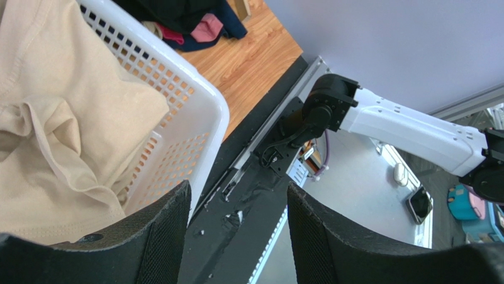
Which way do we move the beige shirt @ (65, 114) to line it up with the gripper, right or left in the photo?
Right
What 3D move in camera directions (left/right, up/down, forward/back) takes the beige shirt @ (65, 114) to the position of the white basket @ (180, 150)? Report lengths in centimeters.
Right: 7.7 cm, down: 3.0 cm, forward: 10.2 cm
